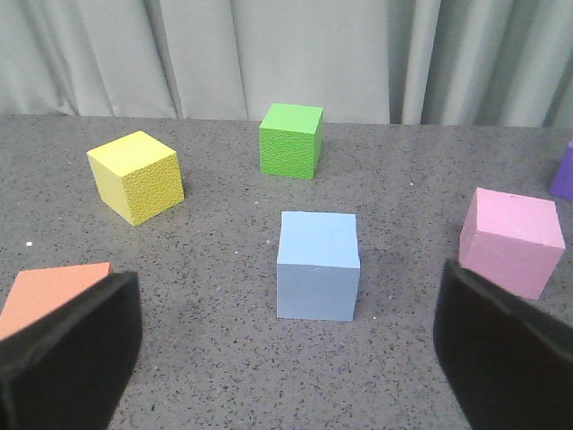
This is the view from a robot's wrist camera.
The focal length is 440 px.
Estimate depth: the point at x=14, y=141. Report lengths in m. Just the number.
0.559
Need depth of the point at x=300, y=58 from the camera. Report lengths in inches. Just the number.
22.0
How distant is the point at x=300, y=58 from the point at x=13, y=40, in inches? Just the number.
14.2
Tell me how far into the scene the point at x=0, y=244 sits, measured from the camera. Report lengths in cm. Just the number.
41.6
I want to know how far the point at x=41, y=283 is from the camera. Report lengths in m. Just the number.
0.297
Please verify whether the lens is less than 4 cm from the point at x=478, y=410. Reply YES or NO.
NO
